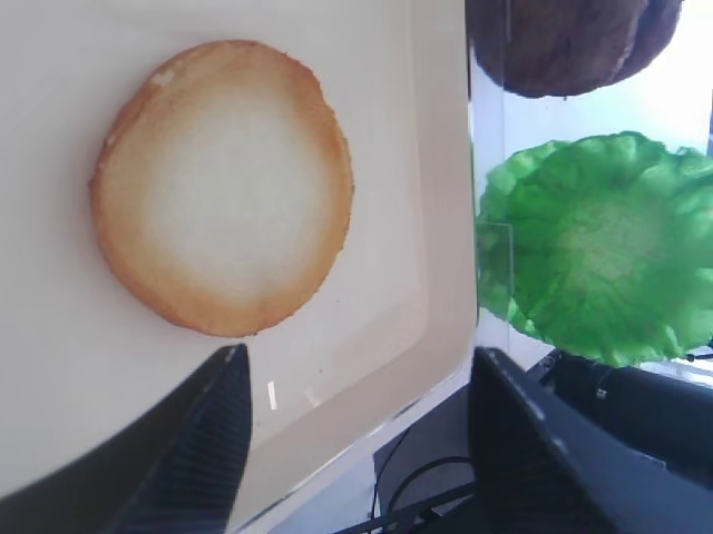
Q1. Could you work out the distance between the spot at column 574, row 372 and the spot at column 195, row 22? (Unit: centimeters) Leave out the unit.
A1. 40.5

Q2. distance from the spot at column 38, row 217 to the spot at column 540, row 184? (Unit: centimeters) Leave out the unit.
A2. 22.2

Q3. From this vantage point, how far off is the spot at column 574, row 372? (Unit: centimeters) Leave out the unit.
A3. 45.6

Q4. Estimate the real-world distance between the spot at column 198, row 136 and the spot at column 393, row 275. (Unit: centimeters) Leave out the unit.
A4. 12.6

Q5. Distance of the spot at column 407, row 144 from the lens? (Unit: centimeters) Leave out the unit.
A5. 25.2

